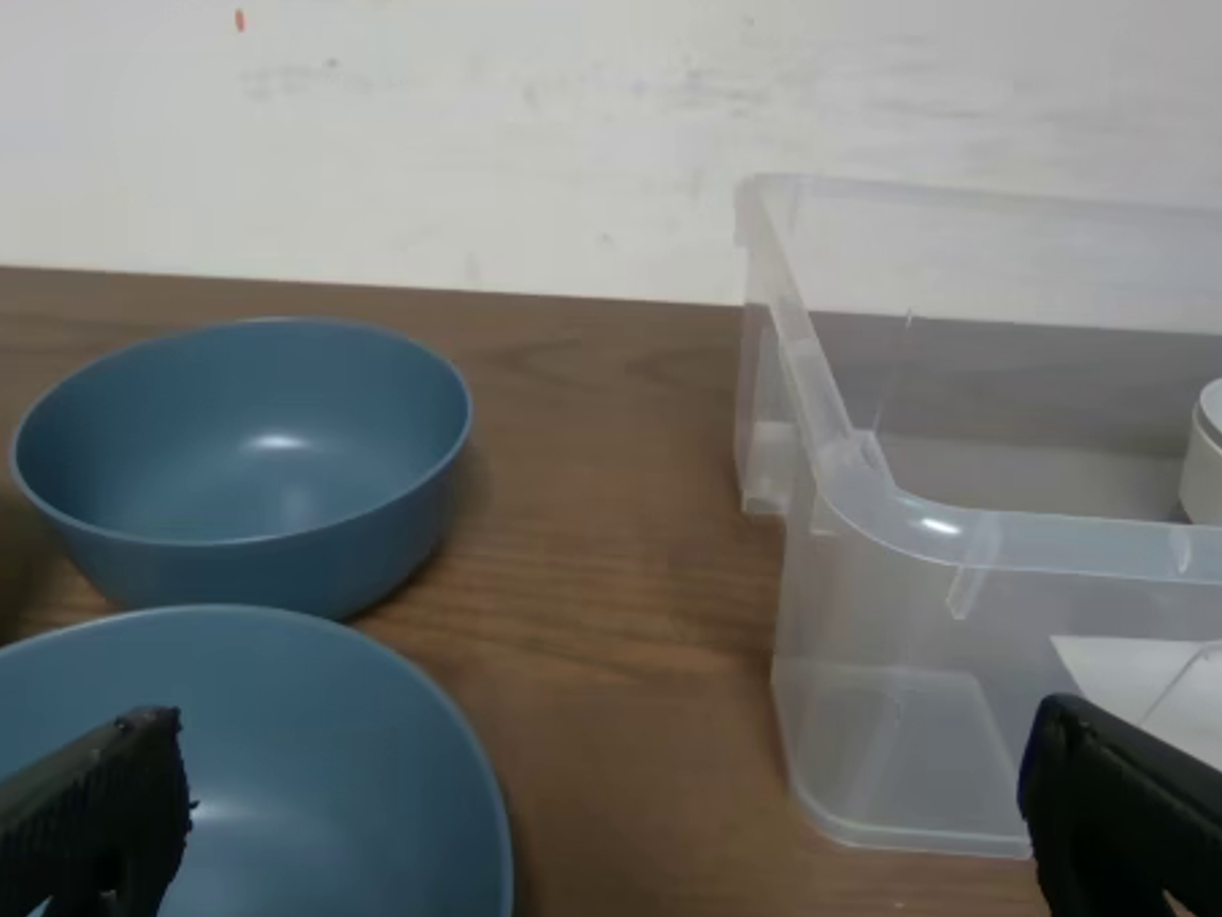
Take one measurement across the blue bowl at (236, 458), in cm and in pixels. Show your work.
Physical span ≈ 15.4 cm
Opposite edges: (11, 454), (452, 473)
Span in pixels = sqrt((452 - 11)^2 + (473 - 454)^2) = 441 px
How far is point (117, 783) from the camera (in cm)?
8.6
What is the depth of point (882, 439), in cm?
46.6
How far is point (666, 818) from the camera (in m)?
0.271
